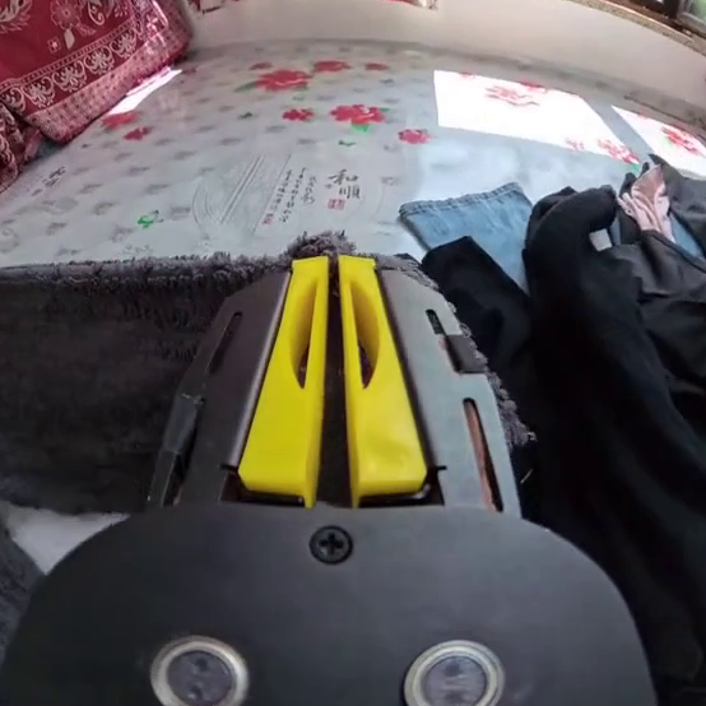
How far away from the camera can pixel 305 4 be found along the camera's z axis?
103.4 cm

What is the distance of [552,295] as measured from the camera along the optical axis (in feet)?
1.398

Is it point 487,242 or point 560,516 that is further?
point 487,242

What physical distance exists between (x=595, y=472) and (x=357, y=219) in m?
0.547

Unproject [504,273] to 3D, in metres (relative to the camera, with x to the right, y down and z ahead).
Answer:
(0.250, -0.120, 0.557)

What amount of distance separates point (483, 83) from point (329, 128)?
29.61 inches

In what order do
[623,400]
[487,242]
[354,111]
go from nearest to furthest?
[623,400]
[487,242]
[354,111]

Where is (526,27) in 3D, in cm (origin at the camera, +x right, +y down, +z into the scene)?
(84.2, -135.7, 105.7)

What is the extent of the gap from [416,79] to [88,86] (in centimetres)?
124.8

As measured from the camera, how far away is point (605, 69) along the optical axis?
1154 millimetres

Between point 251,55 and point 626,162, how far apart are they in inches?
61.44

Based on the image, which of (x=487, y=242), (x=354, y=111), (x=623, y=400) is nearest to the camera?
(x=623, y=400)

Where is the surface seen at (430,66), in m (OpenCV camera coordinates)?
(0.350, -1.120, 1.132)

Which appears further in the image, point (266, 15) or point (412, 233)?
point (266, 15)

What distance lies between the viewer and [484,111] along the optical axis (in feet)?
3.076

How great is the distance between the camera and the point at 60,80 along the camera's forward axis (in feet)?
2.334

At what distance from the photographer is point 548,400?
41.9cm

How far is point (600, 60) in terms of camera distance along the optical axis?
44.05 inches

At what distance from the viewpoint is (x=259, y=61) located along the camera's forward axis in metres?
1.135

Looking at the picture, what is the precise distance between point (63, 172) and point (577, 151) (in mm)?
1548

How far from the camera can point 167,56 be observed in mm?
1099

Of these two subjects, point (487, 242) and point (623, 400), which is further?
point (487, 242)

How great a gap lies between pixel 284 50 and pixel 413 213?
125.8cm
